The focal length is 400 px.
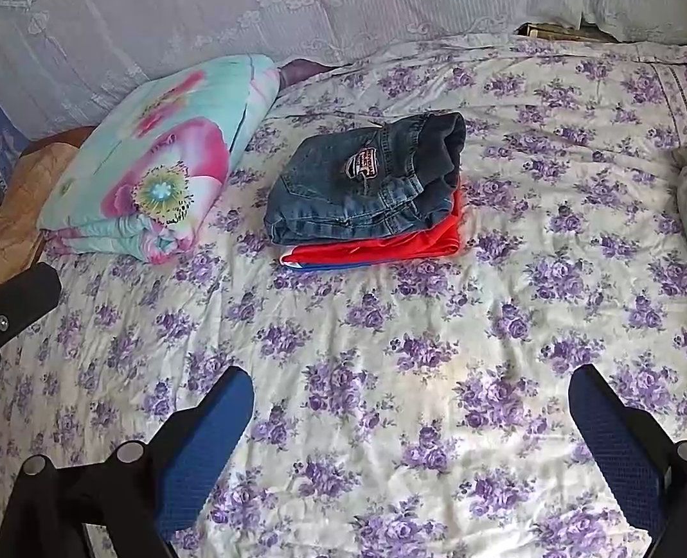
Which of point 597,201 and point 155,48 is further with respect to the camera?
point 155,48

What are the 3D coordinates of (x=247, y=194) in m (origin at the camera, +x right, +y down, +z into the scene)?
(-0.154, -0.130, 0.604)

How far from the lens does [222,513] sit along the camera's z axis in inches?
13.22

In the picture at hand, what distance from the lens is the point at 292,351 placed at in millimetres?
425

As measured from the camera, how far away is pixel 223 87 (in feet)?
2.025

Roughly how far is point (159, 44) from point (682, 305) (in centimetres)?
100.1

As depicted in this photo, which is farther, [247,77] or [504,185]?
[247,77]

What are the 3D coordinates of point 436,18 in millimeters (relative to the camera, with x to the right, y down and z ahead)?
(137, -426, 534)

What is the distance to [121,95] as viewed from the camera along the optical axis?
79.4 centimetres

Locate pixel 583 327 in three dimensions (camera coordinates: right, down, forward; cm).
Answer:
(24.3, 5.3, 35.1)

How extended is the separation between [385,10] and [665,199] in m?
0.538

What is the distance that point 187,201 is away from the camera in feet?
1.711

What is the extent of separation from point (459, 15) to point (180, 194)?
507 millimetres

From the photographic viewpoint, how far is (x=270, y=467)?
35.7 centimetres

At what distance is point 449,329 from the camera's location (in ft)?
1.283

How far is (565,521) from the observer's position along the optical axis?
0.253m

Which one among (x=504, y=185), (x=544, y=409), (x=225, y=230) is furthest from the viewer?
(x=225, y=230)

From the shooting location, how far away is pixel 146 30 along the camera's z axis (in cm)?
63.5

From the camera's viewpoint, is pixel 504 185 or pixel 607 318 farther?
pixel 504 185

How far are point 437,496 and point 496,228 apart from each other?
311mm

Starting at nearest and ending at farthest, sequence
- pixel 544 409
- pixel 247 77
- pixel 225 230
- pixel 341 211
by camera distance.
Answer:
pixel 544 409 < pixel 341 211 < pixel 225 230 < pixel 247 77

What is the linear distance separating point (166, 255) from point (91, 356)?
0.190m

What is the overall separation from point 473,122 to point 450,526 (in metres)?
0.534
